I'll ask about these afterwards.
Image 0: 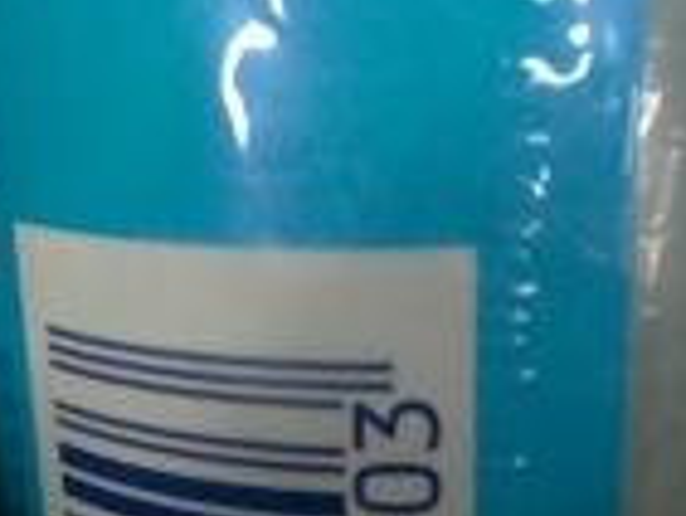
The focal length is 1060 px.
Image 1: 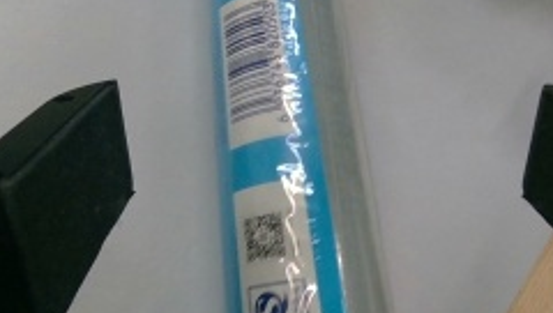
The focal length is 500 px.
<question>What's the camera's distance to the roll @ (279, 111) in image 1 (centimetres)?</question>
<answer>17.3 cm</answer>
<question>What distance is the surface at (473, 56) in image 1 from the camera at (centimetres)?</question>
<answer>25.3 cm</answer>
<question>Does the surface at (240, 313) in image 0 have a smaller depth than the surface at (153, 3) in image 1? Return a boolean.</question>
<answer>true</answer>
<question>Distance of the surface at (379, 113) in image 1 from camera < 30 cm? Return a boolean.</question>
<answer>true</answer>
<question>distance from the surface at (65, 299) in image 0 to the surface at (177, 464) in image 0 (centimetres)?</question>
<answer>1.3 cm</answer>
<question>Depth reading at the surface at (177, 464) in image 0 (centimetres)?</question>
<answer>6.6 cm</answer>
